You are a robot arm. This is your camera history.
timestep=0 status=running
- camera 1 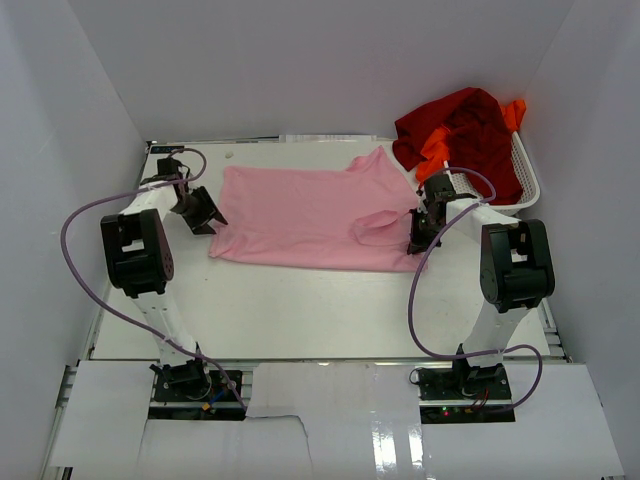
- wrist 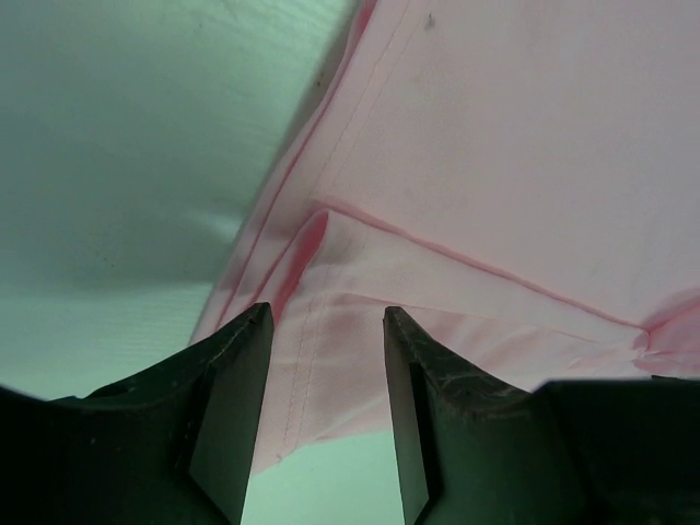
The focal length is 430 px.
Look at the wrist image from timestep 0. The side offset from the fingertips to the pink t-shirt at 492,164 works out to 66 mm right.
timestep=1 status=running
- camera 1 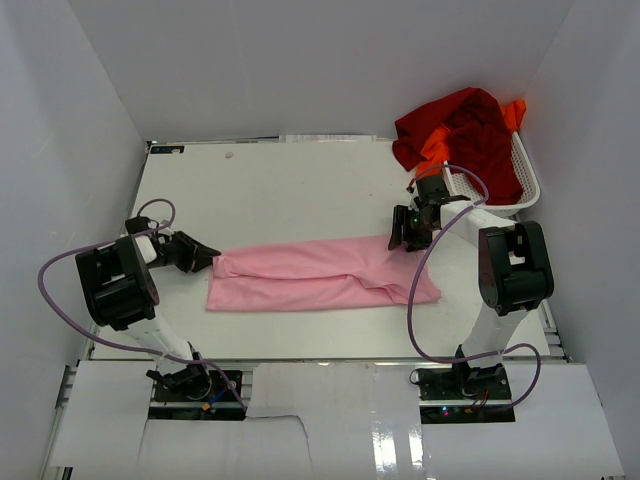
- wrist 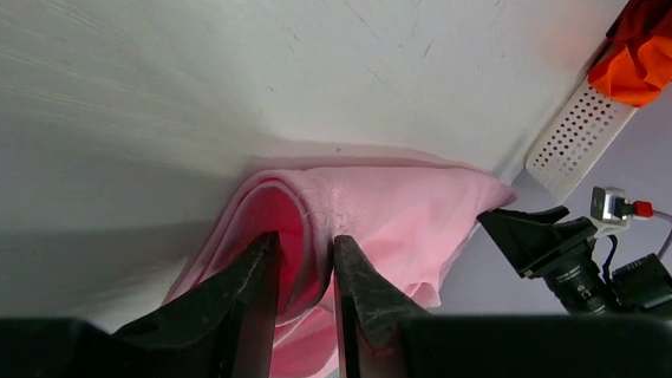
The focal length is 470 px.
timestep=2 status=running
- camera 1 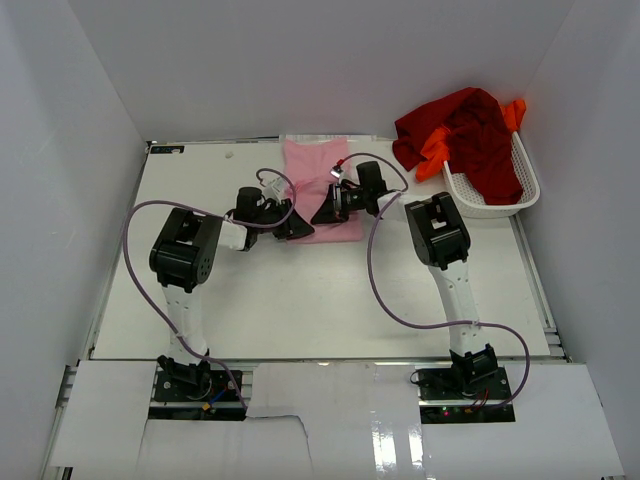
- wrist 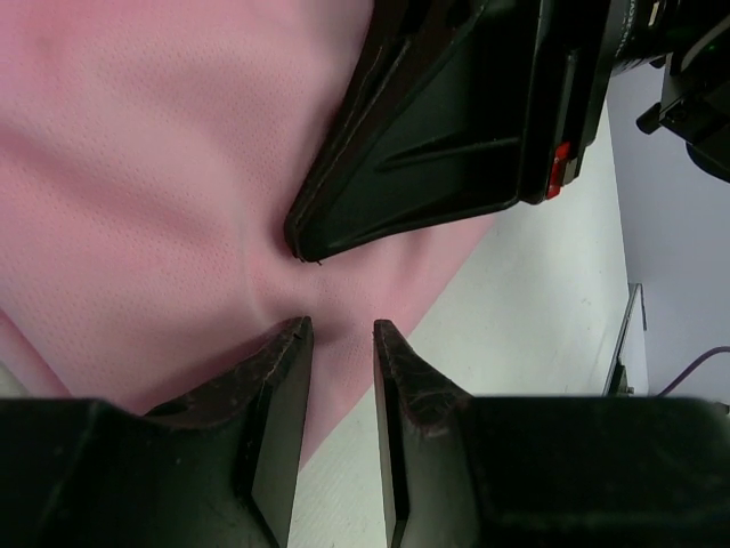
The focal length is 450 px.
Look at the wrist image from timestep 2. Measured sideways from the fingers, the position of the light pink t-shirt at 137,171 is 46 mm left.
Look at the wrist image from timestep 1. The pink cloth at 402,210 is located 143 mm from the end effector's fingertips.
